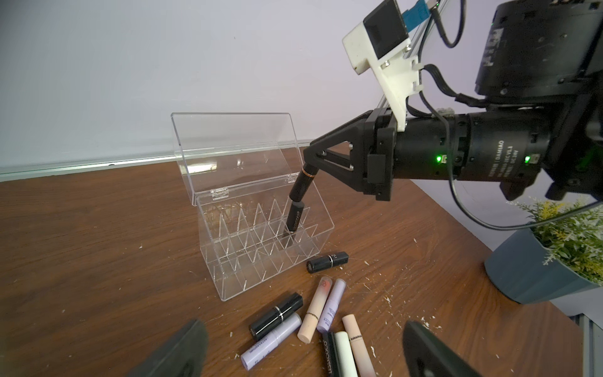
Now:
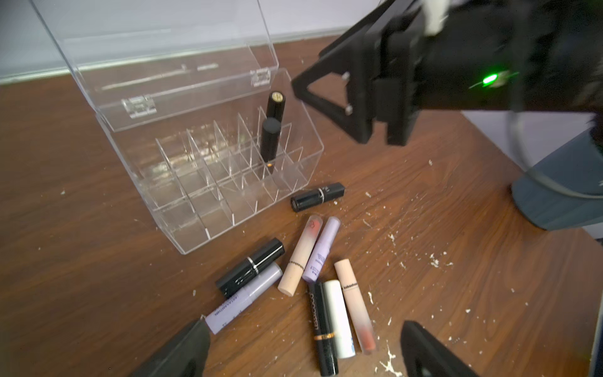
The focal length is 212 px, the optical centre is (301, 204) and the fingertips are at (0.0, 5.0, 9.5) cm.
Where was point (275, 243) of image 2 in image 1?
[296, 296]
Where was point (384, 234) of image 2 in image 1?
[382, 297]
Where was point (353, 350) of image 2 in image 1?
out of view
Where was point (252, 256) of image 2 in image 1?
[278, 306]
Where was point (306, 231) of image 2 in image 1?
[320, 289]
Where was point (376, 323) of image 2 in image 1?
[379, 375]
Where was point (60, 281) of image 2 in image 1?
[131, 316]
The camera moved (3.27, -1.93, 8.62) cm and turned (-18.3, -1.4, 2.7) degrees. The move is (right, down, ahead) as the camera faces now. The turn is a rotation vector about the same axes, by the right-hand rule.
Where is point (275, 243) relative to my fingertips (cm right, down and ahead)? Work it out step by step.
Match in image 1: (296, 296)
Lens distortion: small
Corrected for the turn = (296, 296) rotated by (18.3, 1.4, -2.7) degrees = (304, 223)
Parallax in x = 304 - 275 = 29 px
Pixels from centre = 304 - 301 = 3 px
Depth = (focal length * move right - pixels from centre * move ahead) / parallax = (212 * 3.27 - 3 * 8.62) / 29 = (693.24 - 25.86) / 29 = 667.38 / 29 = 23.0 cm
Right of the camera ~ -2.8 cm
Down from the camera ~ 3.9 cm
Offset = (right, down, depth) - fingertips = (-2.8, 3.9, 23.0) - (0.0, 5.0, 9.5) = (-2.8, -1.1, 13.5) cm
Between the fingers? no
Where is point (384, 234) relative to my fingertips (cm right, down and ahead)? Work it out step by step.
Match in image 1: (382, 297)
Lens distortion: small, but non-square pixels can throw off triangulation
Estimated depth ~ 30.2 cm
Right of the camera ~ 11.8 cm
Down from the camera ~ 4.0 cm
Offset = (right, down, depth) - fingertips = (11.8, 4.0, 30.2) - (0.0, 5.0, 9.5) = (11.8, -1.0, 20.7) cm
Between the fingers? no
